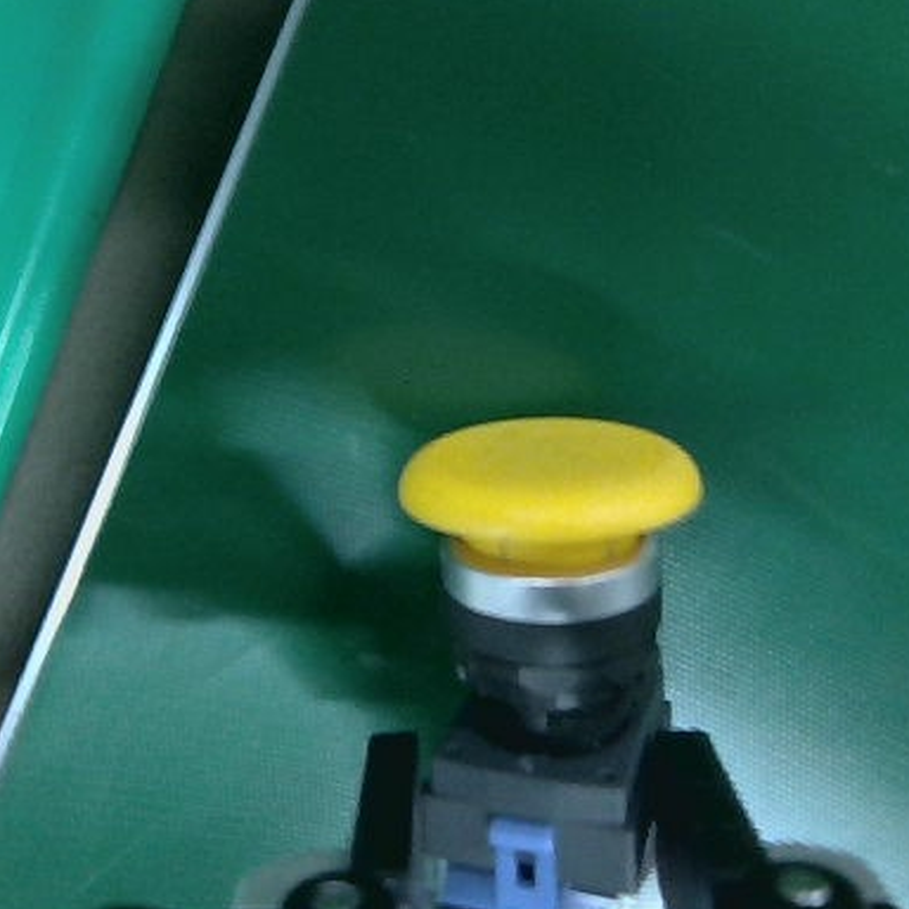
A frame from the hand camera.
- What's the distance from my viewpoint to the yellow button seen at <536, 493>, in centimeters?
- Its depth is about 13.3 cm.
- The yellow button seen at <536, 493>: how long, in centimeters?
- Approximately 3.8 cm.
